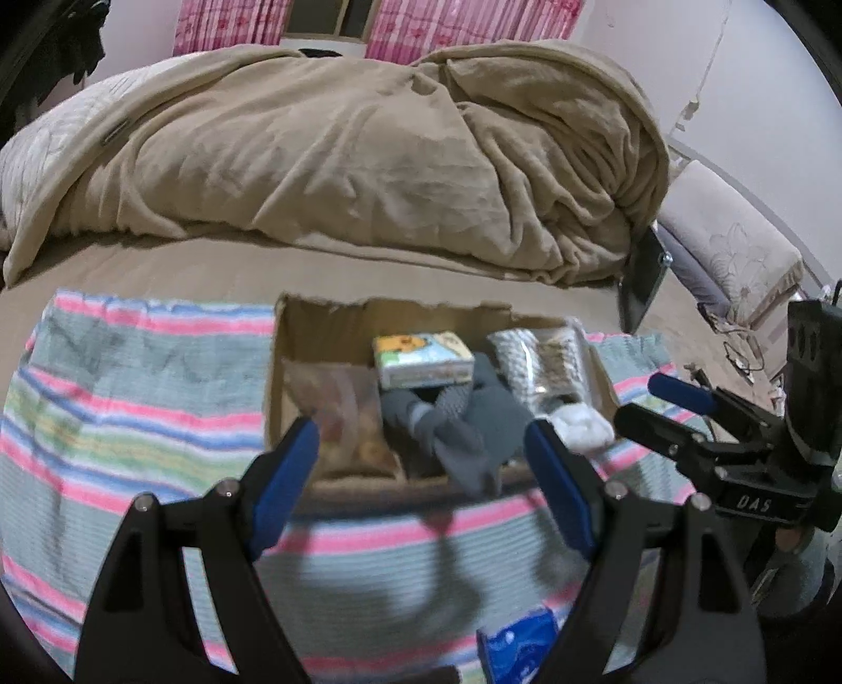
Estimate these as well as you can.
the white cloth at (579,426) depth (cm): 21
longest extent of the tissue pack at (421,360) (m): 0.07
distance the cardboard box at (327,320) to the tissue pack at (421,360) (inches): 3
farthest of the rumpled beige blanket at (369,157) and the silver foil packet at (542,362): rumpled beige blanket
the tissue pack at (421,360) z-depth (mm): 210
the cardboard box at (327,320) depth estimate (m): 0.22
